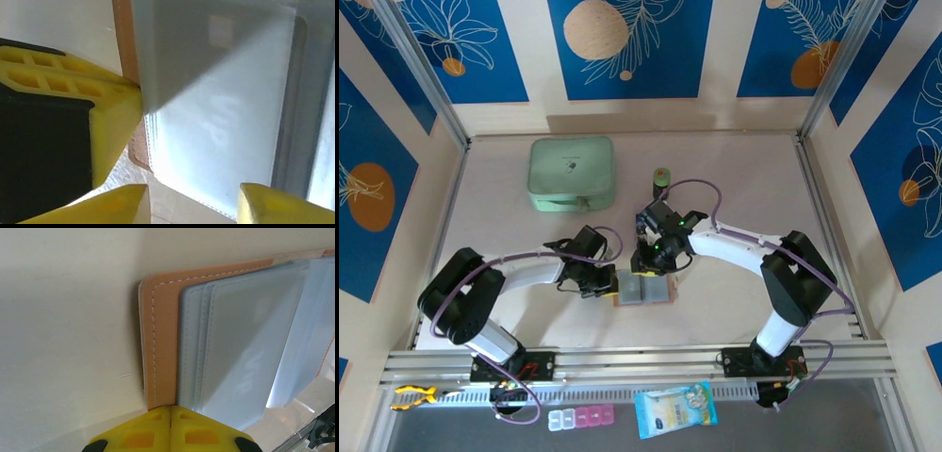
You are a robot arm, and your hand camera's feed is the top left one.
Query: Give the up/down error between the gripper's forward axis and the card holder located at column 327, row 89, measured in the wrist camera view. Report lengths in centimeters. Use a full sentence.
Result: The gripper's vertical error to the card holder located at column 327, row 89, expressed in its own frame, is 0.9 centimetres up.
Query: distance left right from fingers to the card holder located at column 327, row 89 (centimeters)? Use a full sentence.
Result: With respect to the gripper tips, the lateral displacement of the card holder located at column 327, row 89 is 4.0 centimetres to the right.
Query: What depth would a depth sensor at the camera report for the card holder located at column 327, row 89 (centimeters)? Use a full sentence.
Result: In camera coordinates, the card holder located at column 327, row 89 has a depth of 12.2 centimetres.
